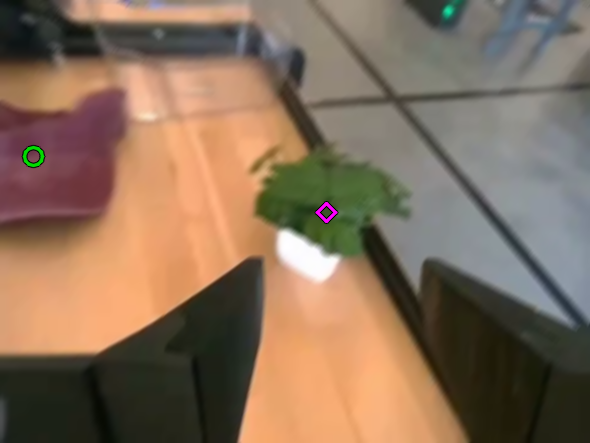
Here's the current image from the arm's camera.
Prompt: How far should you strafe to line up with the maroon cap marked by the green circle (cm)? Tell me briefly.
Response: 28.9 cm to the left, more or less.

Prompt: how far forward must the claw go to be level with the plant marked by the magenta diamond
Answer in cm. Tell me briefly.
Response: Roughly 23.0 cm.

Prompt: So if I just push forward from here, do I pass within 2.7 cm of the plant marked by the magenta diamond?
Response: no

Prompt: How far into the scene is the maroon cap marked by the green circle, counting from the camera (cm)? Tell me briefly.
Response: About 41.1 cm from the camera.

